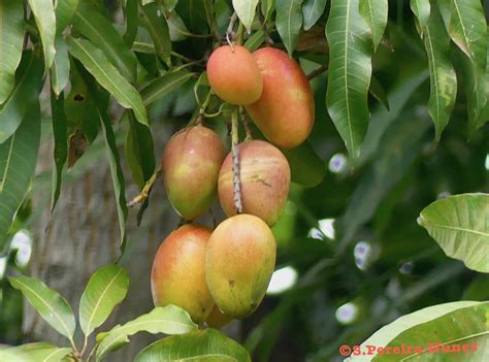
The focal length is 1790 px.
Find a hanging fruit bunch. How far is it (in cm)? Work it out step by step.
Location: (238, 186)
Edge pixels: (197, 322), (267, 47)
Size in pixels = √((267 − 197)² + (322 − 47)²) = 284 px
True size ≈ 28.4 cm
Depth = focal length × true size ÷ size in pixels = 1790 × 28.4 ÷ 284 = 179.0 cm
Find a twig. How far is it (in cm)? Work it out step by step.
Location: (235, 162)
Edge pixels: (234, 109), (237, 212)
Size in pixels = √((237 − 234)² + (212 − 109)²) = 103 px
True size ≈ 10.2 cm
Depth = focal length × true size ÷ size in pixels = 1790 × 10.2 ÷ 103 = 177.3 cm
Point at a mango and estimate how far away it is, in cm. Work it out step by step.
Location: (239, 264)
Edge pixels: (232, 317), (247, 215)
Size in pixels = √((247 − 232)² + (317 − 215)²) = 103 px
True size ≈ 9.9 cm
Depth = focal length × true size ÷ size in pixels = 1790 × 9.9 ÷ 103 = 172.0 cm
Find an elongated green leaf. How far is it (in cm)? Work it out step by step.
Location: (115, 173)
Edge pixels: (98, 99), (123, 252)
Size in pixels = √((123 − 98)² + (252 − 99)²) = 155 px
True size ≈ 16.5 cm
Depth = focal length × true size ÷ size in pixels = 1790 × 16.5 ÷ 155 = 190.5 cm
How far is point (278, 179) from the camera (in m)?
1.777
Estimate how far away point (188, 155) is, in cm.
181.5
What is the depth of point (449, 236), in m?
1.700
